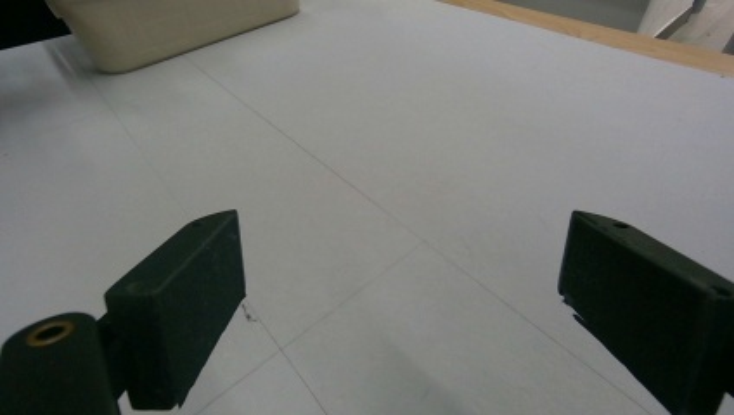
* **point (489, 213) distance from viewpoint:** 0.220 meters.
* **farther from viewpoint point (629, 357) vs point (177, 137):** Point (177, 137).
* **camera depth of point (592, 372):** 0.154 meters.
